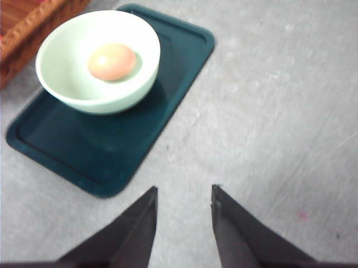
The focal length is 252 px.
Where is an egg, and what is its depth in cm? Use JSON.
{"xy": [112, 62], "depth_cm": 29.8}
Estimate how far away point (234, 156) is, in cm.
29.0
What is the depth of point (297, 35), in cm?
36.9
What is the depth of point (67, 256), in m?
0.07
